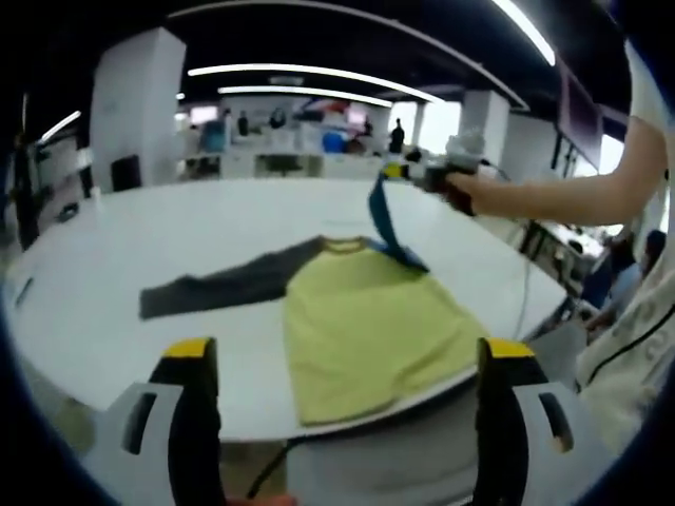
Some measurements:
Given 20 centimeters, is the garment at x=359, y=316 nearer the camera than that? No.
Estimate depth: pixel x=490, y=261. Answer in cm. I'd estimate 63.2 centimeters.
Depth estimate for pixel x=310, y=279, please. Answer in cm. About 44.6 centimeters.
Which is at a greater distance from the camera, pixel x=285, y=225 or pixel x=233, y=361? Pixel x=285, y=225, it's more distant.
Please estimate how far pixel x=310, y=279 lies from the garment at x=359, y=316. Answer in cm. I get 12.9 centimeters.
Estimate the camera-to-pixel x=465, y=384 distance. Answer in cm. Roughly 27.7 centimeters.
